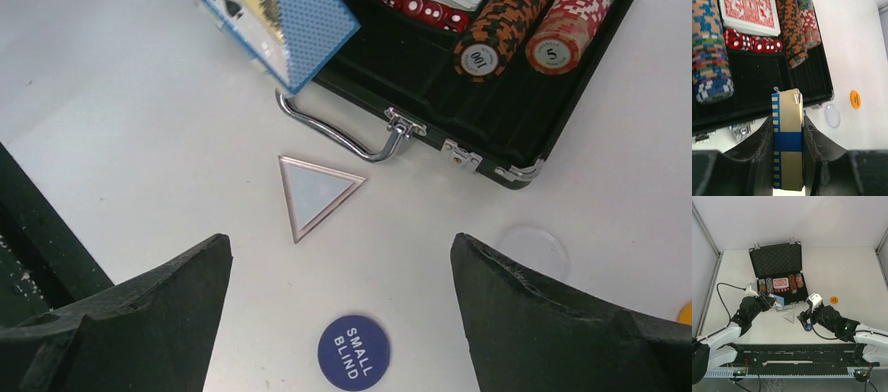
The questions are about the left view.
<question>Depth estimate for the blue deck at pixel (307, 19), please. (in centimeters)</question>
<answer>24.8 centimeters</answer>
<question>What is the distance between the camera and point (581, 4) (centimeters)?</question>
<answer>29.5 centimeters</answer>
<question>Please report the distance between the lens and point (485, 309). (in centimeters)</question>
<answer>11.4 centimeters</answer>
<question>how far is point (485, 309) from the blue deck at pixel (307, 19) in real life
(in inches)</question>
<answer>8.1 inches</answer>
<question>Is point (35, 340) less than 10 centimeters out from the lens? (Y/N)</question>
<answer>Y</answer>
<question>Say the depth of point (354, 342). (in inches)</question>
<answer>10.5 inches</answer>
